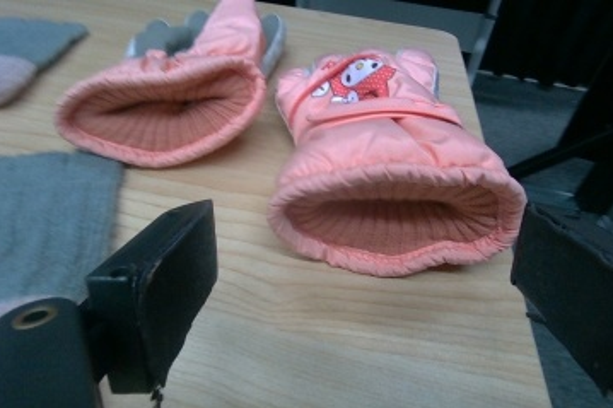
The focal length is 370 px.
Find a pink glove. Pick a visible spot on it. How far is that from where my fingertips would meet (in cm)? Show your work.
Where the fingertips would meet: pixel (356, 226), depth ≈ 11.2 cm
Pink glove: pixel (371, 145), depth ≈ 13.2 cm
Ahead = object depth - fingertip depth = 13.2 - 11.2 = 2.0 cm
Right of the fingertips ≈ 0.7 cm
Down from the fingertips ≈ -2.7 cm
Distance = √(ahead² + right² + down²) = √(2.0² + 0.7² + (-2.7)²) = 3.4 cm
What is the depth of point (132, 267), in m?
0.063
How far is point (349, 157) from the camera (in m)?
0.130
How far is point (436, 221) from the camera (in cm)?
15.9
